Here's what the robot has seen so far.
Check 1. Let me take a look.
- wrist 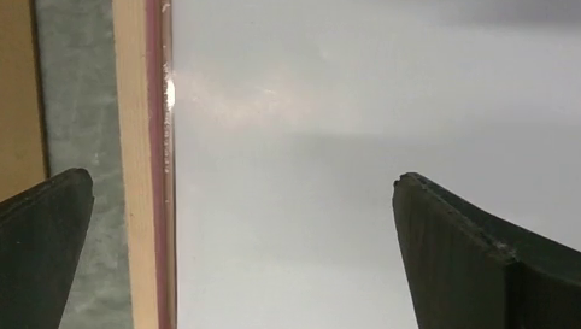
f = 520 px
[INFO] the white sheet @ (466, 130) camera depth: 23 cm.
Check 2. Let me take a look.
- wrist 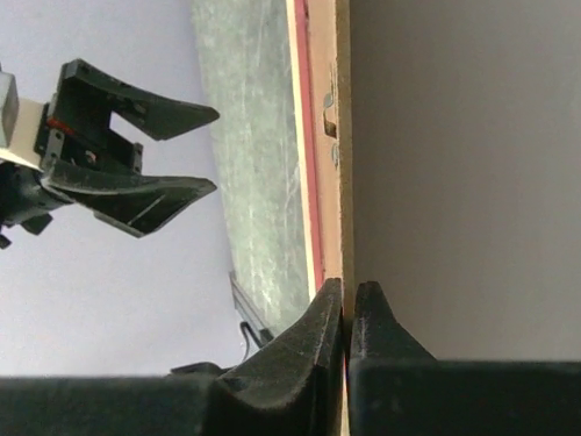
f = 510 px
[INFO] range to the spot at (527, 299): 16 cm.
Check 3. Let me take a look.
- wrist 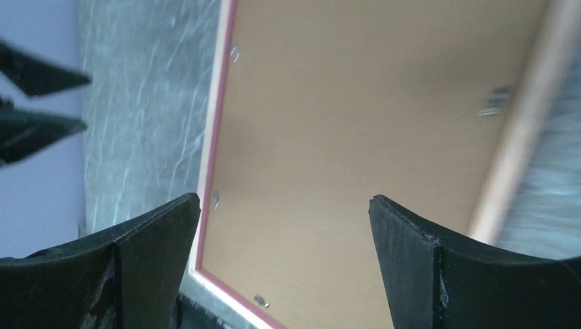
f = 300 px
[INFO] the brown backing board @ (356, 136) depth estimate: 30 cm.
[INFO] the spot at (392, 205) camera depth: 12 cm.
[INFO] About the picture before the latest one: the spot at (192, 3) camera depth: 77 cm.
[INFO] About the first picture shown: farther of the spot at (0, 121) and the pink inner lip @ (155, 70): The spot at (0, 121).
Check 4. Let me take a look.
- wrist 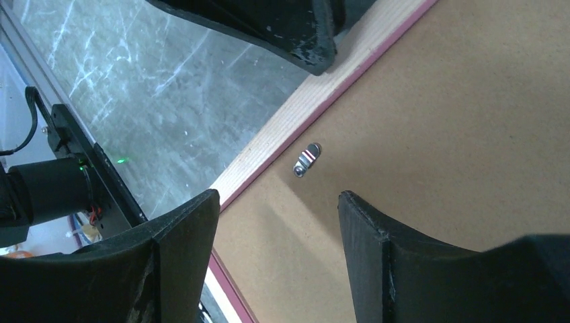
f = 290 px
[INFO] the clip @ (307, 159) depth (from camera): 16 cm.
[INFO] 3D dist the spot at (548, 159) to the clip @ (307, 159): 10 cm.
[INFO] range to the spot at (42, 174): 28 cm.
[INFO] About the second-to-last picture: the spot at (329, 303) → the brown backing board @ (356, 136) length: 19 cm.
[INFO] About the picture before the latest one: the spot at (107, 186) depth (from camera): 61 cm.
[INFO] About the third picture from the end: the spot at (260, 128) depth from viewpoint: 57 cm.
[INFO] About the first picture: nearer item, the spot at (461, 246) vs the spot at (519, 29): The spot at (461, 246).
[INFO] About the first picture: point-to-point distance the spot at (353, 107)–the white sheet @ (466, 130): 5 cm.
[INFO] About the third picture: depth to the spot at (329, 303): 33 cm.
